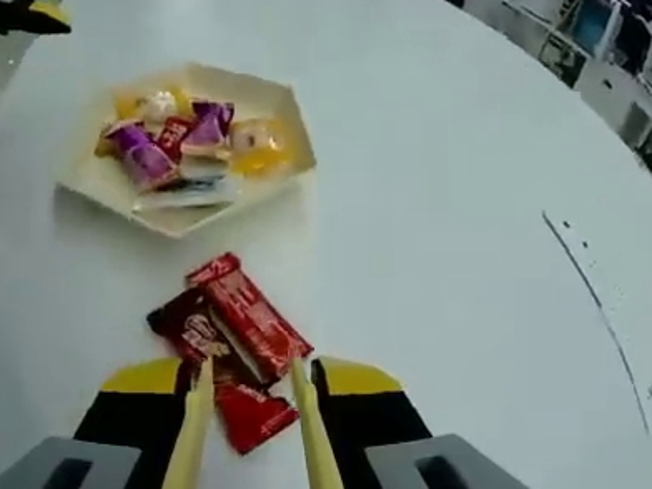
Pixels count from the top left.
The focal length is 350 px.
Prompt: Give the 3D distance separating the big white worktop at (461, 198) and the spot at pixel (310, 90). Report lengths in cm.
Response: 20.8 cm

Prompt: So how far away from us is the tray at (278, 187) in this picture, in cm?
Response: 24.0 cm

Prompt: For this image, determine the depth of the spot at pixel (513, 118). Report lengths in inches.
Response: 18.4 in

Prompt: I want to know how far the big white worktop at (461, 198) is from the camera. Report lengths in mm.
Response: 318 mm

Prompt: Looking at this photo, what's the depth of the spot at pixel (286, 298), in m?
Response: 0.222 m

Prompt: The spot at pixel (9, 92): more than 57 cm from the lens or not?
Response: no

